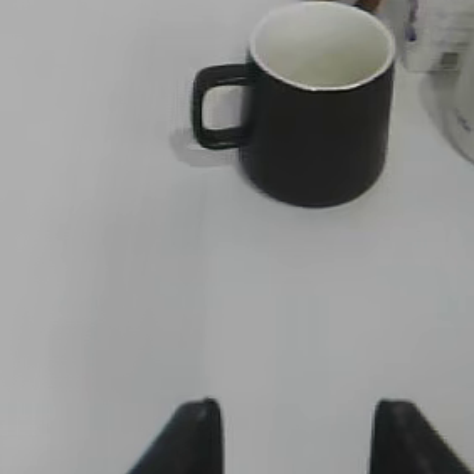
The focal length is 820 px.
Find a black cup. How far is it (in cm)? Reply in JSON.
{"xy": [311, 138], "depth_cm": 44.7}
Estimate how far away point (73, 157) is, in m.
0.503
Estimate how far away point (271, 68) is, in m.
0.475
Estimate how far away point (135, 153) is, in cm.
50.7
